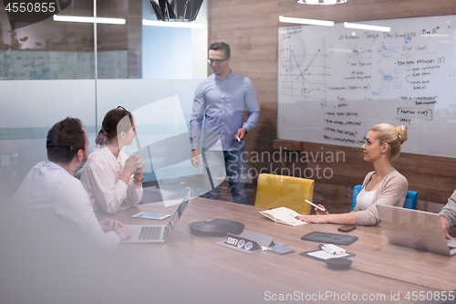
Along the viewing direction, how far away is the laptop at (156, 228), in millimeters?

approx. 3313 mm

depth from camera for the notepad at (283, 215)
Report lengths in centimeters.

approx. 406.5 cm

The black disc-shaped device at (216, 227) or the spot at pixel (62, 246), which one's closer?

the spot at pixel (62, 246)

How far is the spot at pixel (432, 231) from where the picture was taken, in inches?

approx. 132.8 in

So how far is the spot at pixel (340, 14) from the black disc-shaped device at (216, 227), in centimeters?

approx. 295.3 cm

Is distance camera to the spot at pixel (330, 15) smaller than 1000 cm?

yep

